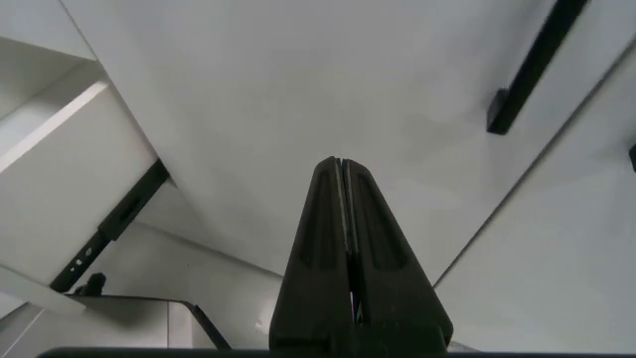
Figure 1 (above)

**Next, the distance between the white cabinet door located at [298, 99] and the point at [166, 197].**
Approximately 38.6 cm.

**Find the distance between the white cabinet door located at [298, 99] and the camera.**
24.2 cm or so.

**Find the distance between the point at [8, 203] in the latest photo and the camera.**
Close to 30.4 cm.

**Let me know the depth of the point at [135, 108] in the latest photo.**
That's 33.7 cm.

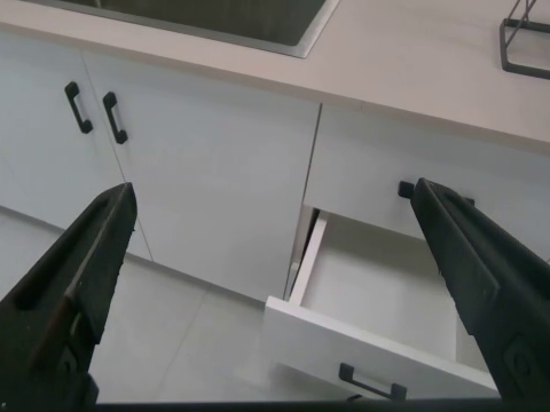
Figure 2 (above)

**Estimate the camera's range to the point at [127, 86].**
It's about 56.8 cm away.

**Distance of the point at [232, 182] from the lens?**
The depth is 66.0 cm.

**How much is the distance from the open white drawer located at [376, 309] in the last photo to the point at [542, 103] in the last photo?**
Somewhere around 42.2 cm.

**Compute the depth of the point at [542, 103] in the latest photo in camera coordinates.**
48.5 cm, roughly.

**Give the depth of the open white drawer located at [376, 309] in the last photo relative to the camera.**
I'd say 72.2 cm.

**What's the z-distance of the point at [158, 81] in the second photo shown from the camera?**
I'd estimate 54.3 cm.

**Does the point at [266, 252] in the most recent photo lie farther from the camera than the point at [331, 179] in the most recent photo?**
yes

